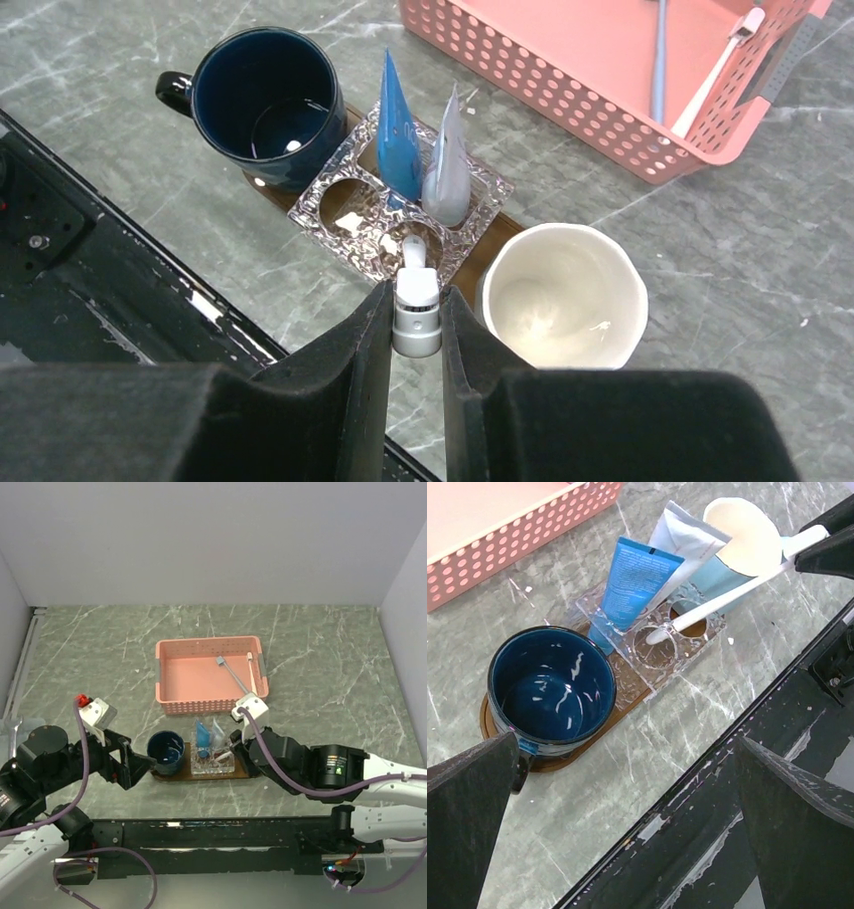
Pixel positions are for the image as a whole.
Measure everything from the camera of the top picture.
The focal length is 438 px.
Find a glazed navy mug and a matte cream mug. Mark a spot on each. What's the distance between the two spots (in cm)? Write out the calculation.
Glazed navy mug: pixel (267, 100), depth: about 33.3 cm
Matte cream mug: pixel (564, 297), depth: about 29.0 cm
Offset across the image: about 25.8 cm
Depth offset = 33.3 - 29.0 = 4.3 cm
Total distance = sqrt(offset across the image^2 + depth offset^2) = sqrt(25.8^2 + 4.3^2) = 26.2 cm
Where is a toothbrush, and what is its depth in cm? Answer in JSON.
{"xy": [416, 326], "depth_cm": 13.2}
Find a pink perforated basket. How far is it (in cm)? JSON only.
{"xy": [564, 91], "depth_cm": 32.7}
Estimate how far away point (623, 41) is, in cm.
39.6
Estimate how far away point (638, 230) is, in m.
0.368
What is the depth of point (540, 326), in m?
0.316
